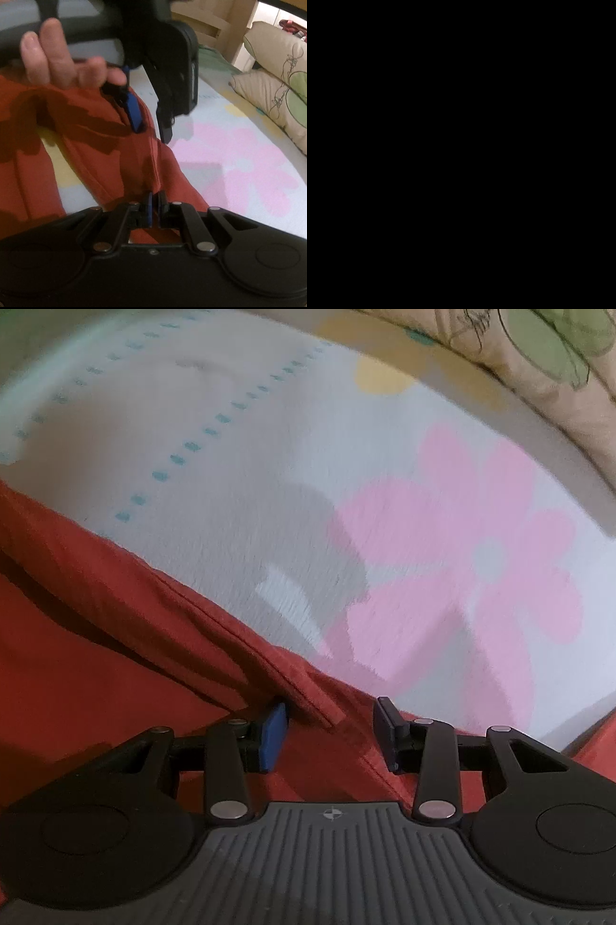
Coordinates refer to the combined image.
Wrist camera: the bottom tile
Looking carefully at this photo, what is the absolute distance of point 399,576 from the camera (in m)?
0.184

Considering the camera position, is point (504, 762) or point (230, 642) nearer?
point (504, 762)

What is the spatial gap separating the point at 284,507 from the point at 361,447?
0.234 ft

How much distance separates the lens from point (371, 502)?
19.4 centimetres

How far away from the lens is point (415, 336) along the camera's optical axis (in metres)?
0.268

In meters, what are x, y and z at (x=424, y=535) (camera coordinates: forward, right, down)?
(0.195, 0.067, -0.048)

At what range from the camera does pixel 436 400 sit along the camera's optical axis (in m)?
0.240

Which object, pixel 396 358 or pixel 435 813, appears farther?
pixel 396 358

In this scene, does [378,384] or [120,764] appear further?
[378,384]

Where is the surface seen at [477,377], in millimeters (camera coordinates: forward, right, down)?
(268, 163, -245)

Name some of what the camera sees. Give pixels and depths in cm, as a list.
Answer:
- bed (240, 509): 17.6 cm

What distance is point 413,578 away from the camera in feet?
0.607

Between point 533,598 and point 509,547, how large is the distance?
0.129 ft

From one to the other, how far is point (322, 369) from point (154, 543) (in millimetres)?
184

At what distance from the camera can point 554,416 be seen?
282mm

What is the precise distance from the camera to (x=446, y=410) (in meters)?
0.239

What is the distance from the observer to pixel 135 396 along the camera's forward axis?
186 millimetres

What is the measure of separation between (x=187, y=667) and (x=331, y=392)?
20.6 centimetres
